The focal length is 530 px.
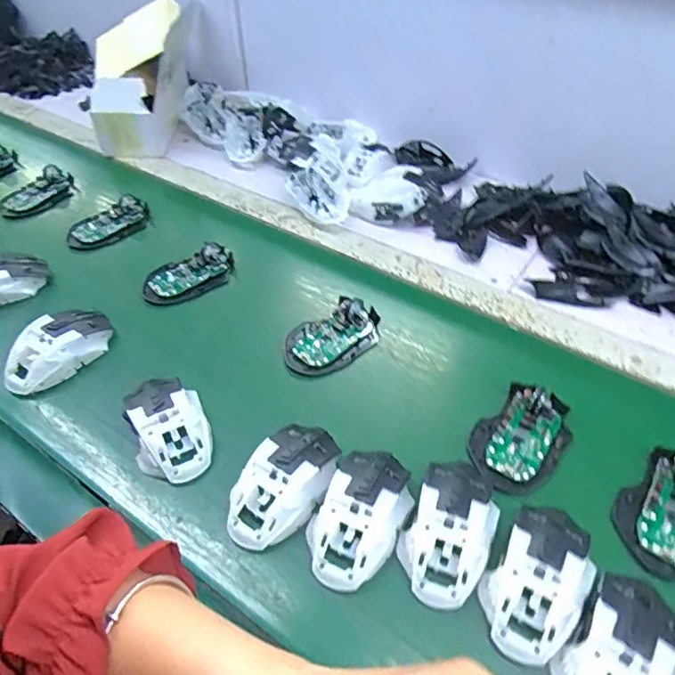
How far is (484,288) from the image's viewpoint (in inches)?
25.44

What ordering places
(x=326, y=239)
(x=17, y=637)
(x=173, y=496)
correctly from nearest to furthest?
1. (x=17, y=637)
2. (x=173, y=496)
3. (x=326, y=239)

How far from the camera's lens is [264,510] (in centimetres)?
42.4

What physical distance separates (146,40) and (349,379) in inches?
28.12

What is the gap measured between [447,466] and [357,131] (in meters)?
0.651

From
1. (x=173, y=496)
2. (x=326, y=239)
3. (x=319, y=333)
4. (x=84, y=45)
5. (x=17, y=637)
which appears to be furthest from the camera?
(x=84, y=45)

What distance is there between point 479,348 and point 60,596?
1.433ft

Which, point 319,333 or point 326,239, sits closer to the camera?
point 319,333

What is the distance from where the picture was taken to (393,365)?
56.2cm

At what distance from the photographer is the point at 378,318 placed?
59.5cm

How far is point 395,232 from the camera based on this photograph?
0.724 meters

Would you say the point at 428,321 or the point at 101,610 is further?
the point at 428,321

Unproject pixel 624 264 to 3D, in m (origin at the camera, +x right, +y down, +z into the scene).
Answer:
(0.351, -0.089, 0.648)

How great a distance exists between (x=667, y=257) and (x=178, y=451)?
1.965ft

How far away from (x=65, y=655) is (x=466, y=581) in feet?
0.863

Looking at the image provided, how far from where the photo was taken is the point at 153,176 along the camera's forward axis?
82.4cm

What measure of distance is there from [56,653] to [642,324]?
0.612 m

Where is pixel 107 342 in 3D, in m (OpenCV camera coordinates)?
(-0.249, 0.005, 0.573)

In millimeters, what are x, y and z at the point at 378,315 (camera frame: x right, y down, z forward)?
(47, -25, 597)

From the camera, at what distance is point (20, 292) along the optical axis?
0.624 m

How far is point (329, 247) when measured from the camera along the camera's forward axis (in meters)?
0.702

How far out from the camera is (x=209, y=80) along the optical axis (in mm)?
1025

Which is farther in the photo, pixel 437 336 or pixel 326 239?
pixel 326 239
